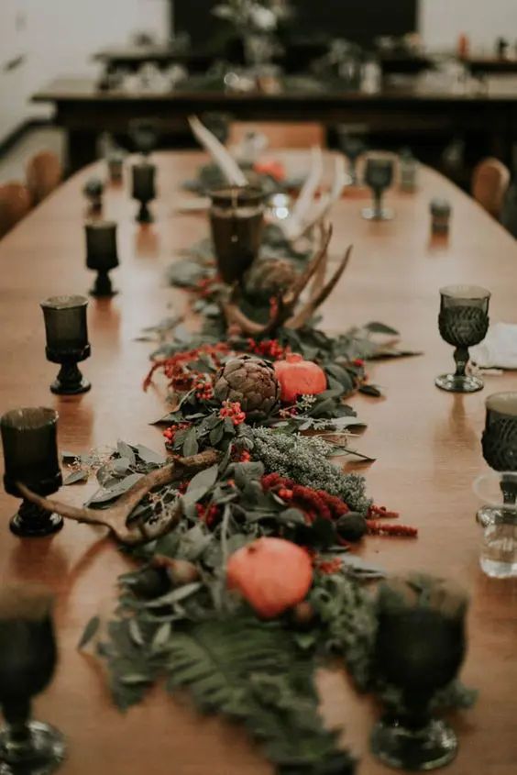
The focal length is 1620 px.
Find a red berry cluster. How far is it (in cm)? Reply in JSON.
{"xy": [306, 498], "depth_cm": 163.9}
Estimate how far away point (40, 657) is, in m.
1.323
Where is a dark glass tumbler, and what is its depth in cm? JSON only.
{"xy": [417, 680], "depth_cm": 132.7}
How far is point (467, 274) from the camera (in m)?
2.579
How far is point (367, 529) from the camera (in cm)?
164.0
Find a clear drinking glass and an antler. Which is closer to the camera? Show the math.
Clear drinking glass: pixel (462, 332), depth: about 202.7 cm
Antler: pixel (130, 503), depth: about 164.3 cm
Depths: 164.3 < 202.7
Closer: antler
